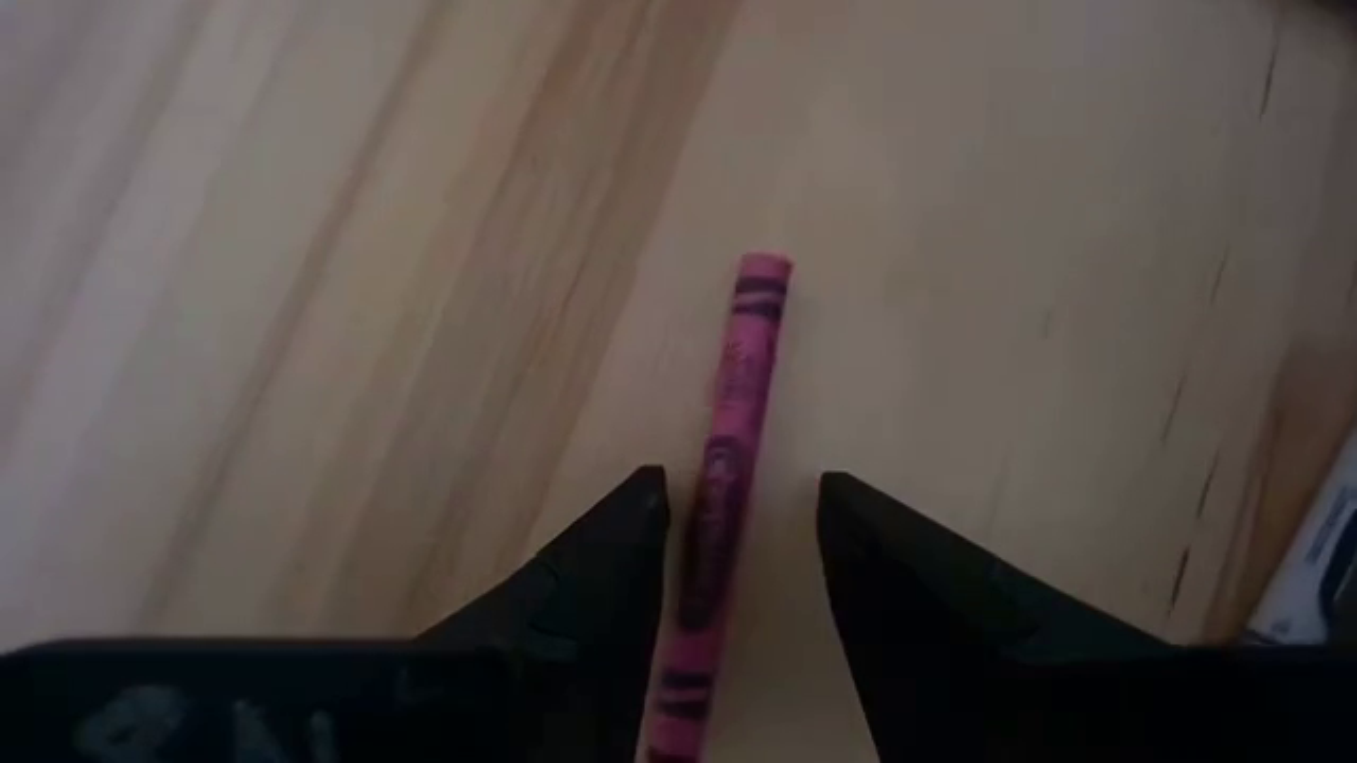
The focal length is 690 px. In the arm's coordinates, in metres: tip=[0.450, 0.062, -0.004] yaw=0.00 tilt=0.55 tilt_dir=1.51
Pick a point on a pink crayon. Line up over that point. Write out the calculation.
Pink crayon: pixel (724, 433)
Where the gripper would land: (746, 506)
Error right in the image ≈ -0.004 m
Error up in the image ≈ 0.011 m
Image right, in the arm's axes = (cos(yaw), sin(yaw)) = (cos(0.00), sin(0.00)) = (1.000, 0.000)
Image up, in the arm's axes = (-sin(yaw), cos(yaw)) = (0.000, 1.000)
Move = error right × image right + error up × image up = -0.004 × (1.000, 0.000) + 0.011 × (0.000, 1.000) = (-0.004, 0.011) m
Goal = tip + move = (0.450, 0.062) + (-0.004, 0.011) = (0.446, 0.073) m
Length of the move = √((-0.004)² + 0.011²) = 0.012 m
Lined up already (within 0.02 m)? 0.012 < 0.02, so yes
